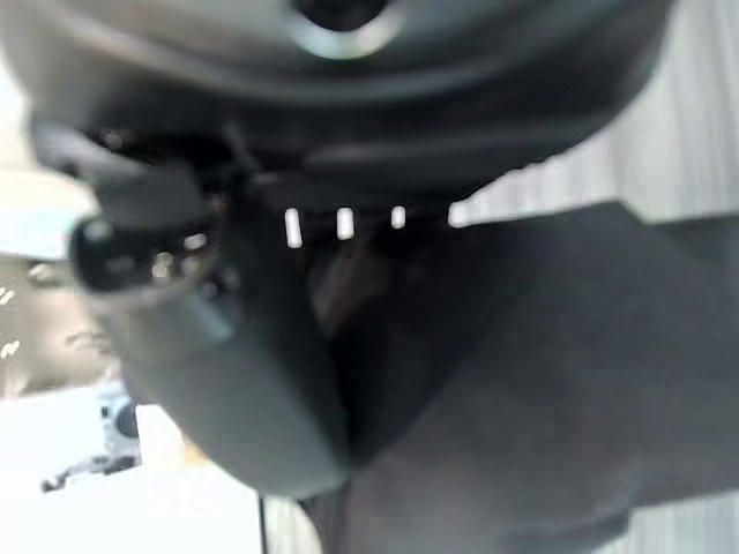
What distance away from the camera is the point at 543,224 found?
8.9cm

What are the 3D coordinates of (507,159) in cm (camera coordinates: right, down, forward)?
(2.4, -2.3, 6.1)

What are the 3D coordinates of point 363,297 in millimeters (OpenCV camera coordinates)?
(-1, 2, 88)

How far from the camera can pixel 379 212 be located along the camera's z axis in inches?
3.65

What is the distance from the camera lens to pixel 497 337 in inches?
3.12

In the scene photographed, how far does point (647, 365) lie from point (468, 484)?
0.045 metres

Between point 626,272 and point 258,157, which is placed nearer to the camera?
point 258,157

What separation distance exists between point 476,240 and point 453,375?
35 millimetres

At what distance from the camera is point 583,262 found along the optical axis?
0.273ft

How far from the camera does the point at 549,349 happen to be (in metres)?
0.077

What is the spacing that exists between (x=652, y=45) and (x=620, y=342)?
0.055 m

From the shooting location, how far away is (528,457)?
7.2 cm

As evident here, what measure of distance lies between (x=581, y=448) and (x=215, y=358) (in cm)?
7.3

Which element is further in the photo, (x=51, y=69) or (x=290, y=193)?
(x=290, y=193)

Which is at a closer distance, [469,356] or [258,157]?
[258,157]

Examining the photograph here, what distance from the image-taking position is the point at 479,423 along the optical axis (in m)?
0.075

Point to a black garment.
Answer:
[520,347]

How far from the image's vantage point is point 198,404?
0.200ft
